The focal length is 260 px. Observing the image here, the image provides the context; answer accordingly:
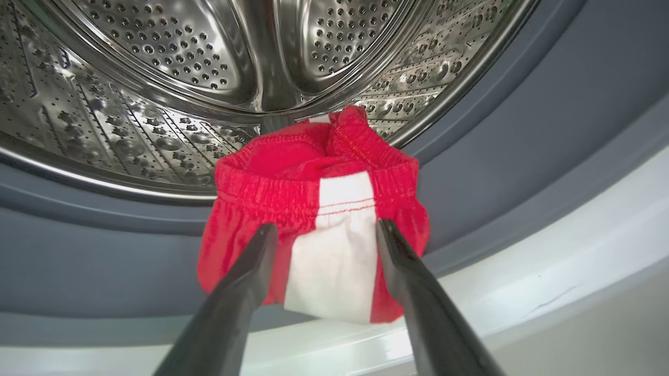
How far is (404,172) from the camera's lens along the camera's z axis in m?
0.109
